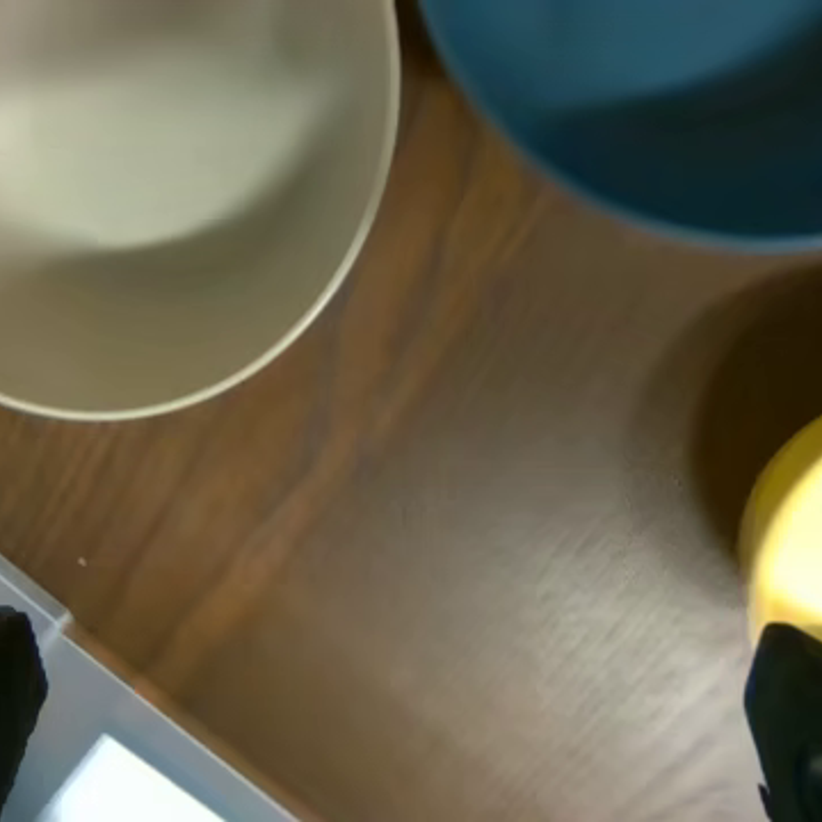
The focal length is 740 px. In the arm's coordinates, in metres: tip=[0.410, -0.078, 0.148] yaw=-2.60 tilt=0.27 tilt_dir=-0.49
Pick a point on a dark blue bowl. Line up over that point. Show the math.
Dark blue bowl: at (768, 124)
Where the gripper would land: (452, 419)
Error right in the image: about 0.089 m
Error up in the image: about 0.091 m
Image right, in the arm's axes = (cos(yaw), sin(yaw)) = (cos(-2.60), sin(-2.60)) = (-0.857, -0.516)
Image up, in the arm's axes = (-sin(yaw), cos(yaw)) = (0.516, -0.857)
Move = error right * image right + error up * image up = 0.089 * (-0.857, -0.516) + 0.091 * (0.516, -0.857) = (-0.029, -0.124) m
New position = tip + move = (0.410, -0.078) + (-0.029, -0.124) = (0.381, -0.202) m
Distance to move = sqrt((-0.029)^2 + (-0.124)^2) = 0.127 m
Lined up before the move (within 0.02 m)? 0.127 >= 0.02, so no
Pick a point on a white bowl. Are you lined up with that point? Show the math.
White bowl: at (83, 170)
Where the gripper would land: (452, 419)
Error right in the image: about -0.125 m
Error up in the image: about 0.081 m
Image right, in the arm's axes = (cos(yaw), sin(yaw)) = (cos(-2.60), sin(-2.60)) = (-0.857, -0.516)
Image up, in the arm's axes = (-sin(yaw), cos(yaw)) = (0.516, -0.857)
Move = error right * image right + error up * image up = -0.125 * (-0.857, -0.516) + 0.081 * (0.516, -0.857) = (0.149, -0.005) m
New position = tip + move = (0.410, -0.078) + (0.149, -0.005) = (0.559, -0.083) m
Distance to move = sqrt(0.149^2 + (-0.005)^2) = 0.149 m
Lined up (within 0.02 m)? 0.149 >= 0.02, so no
